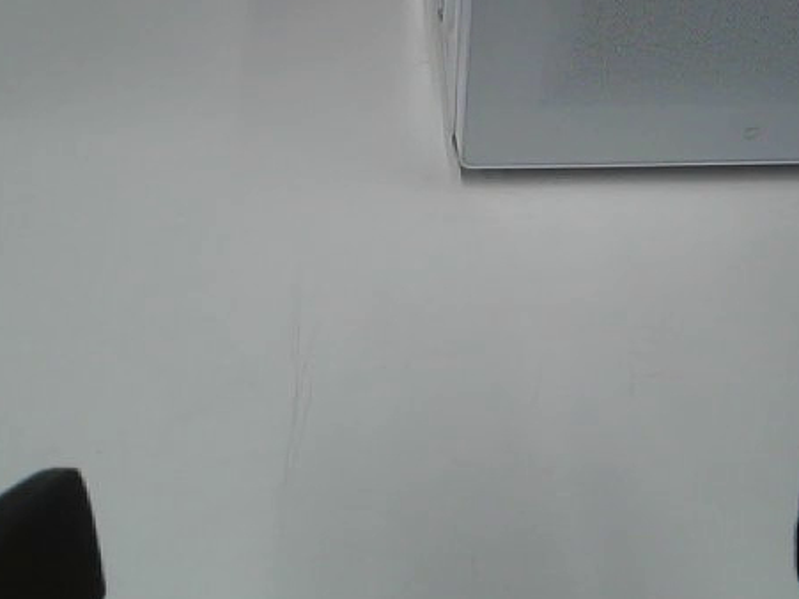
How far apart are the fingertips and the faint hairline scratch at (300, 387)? approximately 32.1 centimeters
